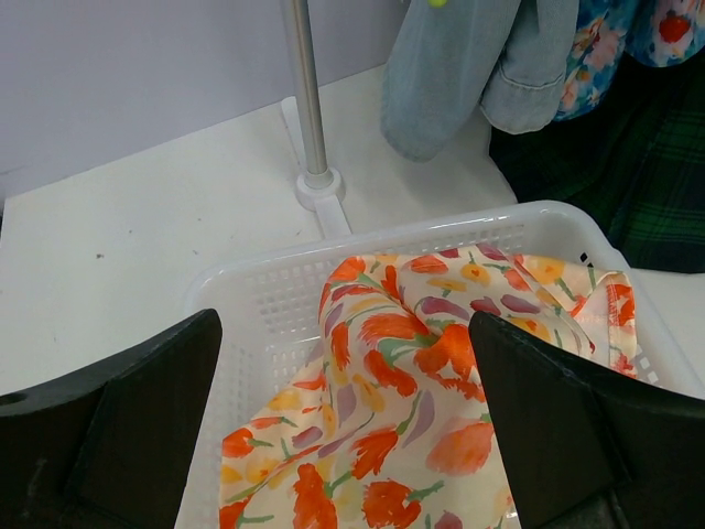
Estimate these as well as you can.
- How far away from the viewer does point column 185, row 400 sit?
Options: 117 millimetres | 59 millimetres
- 117 millimetres
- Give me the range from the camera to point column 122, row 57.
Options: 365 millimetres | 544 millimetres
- 544 millimetres
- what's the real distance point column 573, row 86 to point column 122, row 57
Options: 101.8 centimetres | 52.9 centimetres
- 52.9 centimetres
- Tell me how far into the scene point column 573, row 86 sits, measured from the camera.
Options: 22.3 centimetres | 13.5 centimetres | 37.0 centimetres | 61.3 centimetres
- 37.0 centimetres
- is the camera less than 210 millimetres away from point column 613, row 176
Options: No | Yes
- No
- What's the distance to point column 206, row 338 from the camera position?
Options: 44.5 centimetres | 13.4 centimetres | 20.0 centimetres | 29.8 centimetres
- 13.4 centimetres
